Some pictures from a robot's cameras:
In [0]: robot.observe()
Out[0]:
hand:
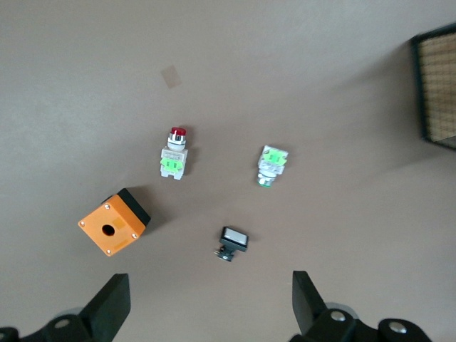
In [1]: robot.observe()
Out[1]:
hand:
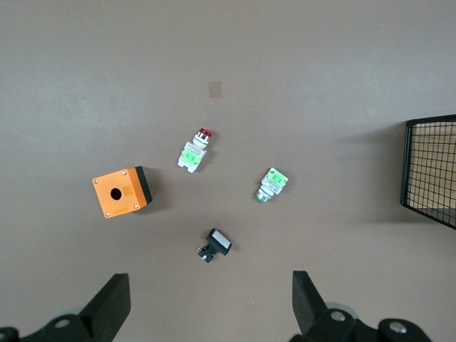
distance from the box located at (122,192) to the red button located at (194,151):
15 cm.
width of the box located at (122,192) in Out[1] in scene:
9 cm.
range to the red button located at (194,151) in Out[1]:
51 cm.
